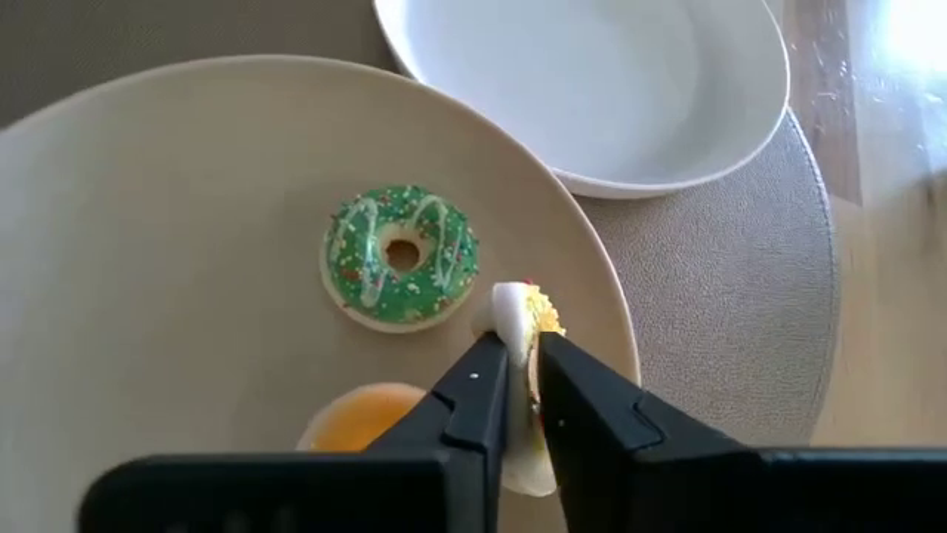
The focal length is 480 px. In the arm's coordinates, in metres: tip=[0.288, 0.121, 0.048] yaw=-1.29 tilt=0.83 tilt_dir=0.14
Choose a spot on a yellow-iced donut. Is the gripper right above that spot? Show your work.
Yellow-iced donut: at (524, 320)
Going straight down, the gripper lands at: (489, 396)
Offset right in the image ≈ -0.003 m
Offset up in the image ≈ 0.003 m
Image right, in the arm's axes = (cos(yaw), sin(yaw)) = (cos(-1.29), sin(-1.29)) = (0.277, -0.961)
Image up, in the arm's axes = (-sin(yaw), cos(yaw)) = (0.961, 0.277)
Move = offset right · image right + offset up · image up = -0.003 · (0.277, -0.961) + 0.003 · (0.961, 0.277) = (0.002, 0.004) m
New position = tip + move = (0.288, 0.121) + (0.002, 0.004) = (0.290, 0.125) m
Distance to move = √(0.002² + 0.004²) = 0.004 m
Lined up (within 0.02 m)? 0.004 < 0.02, so yes
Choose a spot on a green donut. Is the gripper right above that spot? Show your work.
Green donut: at (400, 255)
Going straight down, the gripper lands at: (489, 396)
Offset right in the image ≈ -0.033 m
Offset up in the image ≈ 0.042 m
Image right, in the arm's axes = (cos(yaw), sin(yaw)) = (cos(-1.29), sin(-1.29)) = (0.277, -0.961)
Image up, in the arm's axes = (-sin(yaw), cos(yaw)) = (0.961, 0.277)
Move = offset right · image right + offset up · image up = -0.033 · (0.277, -0.961) + 0.042 · (0.961, 0.277) = (0.031, 0.043) m
New position = tip + move = (0.288, 0.121) + (0.031, 0.043) = (0.319, 0.164) m
Distance to move = √(0.031² + 0.043²) = 0.053 m
Lined up (within 0.02 m)? 0.053 ≥ 0.02, so no
